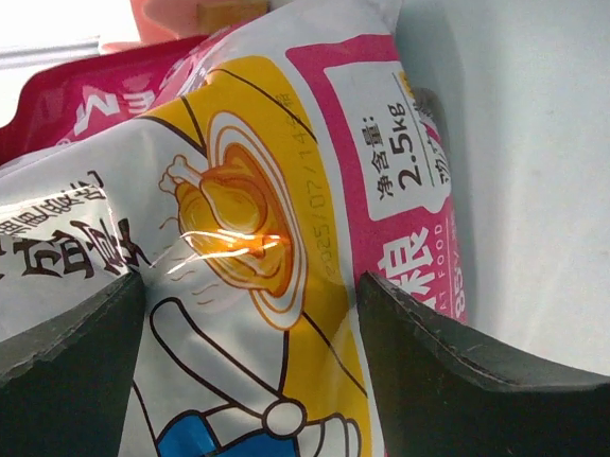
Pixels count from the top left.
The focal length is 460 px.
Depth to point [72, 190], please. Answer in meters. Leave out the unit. 0.121
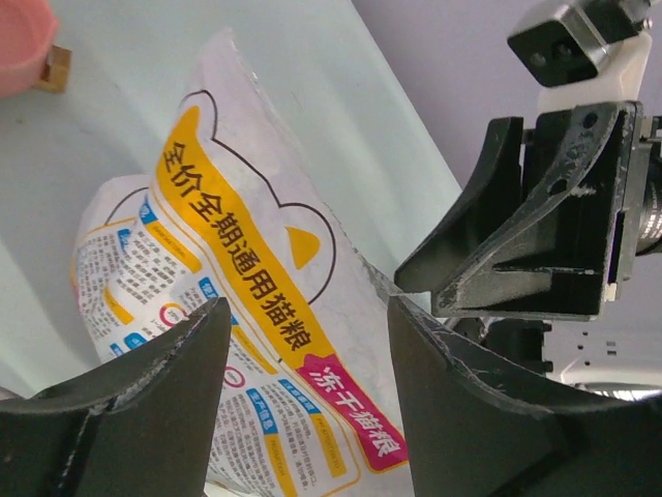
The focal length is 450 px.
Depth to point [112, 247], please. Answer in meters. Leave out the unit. 0.289
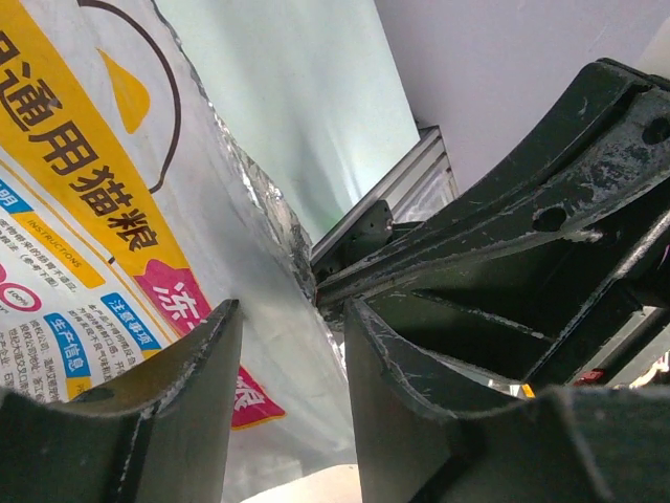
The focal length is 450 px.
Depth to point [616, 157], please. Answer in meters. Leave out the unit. 0.128
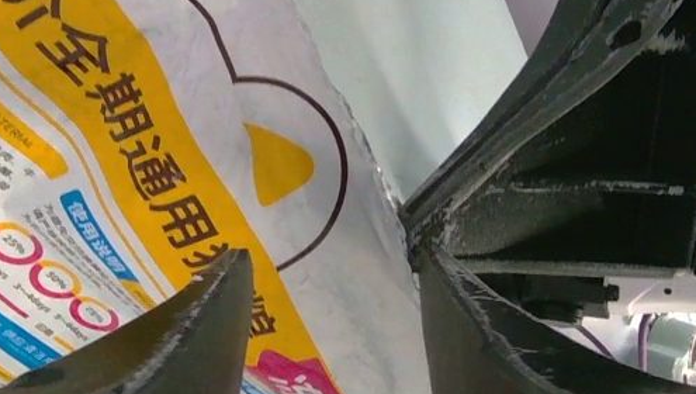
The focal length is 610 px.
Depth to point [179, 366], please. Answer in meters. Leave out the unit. 0.082
